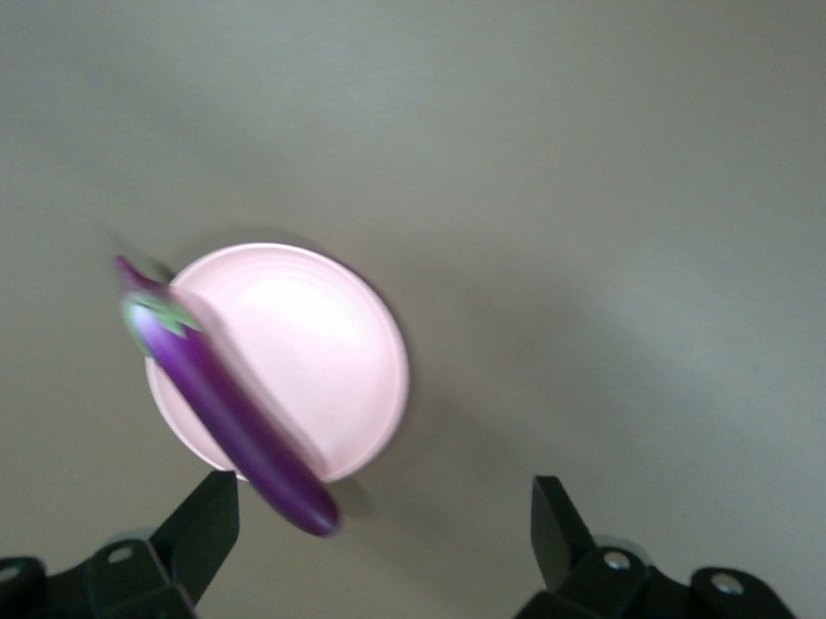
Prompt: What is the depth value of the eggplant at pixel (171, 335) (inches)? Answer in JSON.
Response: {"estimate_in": 13.3}

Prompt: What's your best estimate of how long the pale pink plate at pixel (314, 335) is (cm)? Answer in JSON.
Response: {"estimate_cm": 18.4}

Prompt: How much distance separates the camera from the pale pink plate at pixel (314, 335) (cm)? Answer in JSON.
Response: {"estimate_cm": 39.0}

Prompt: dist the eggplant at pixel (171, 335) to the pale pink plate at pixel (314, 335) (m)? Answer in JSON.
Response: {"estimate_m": 0.101}

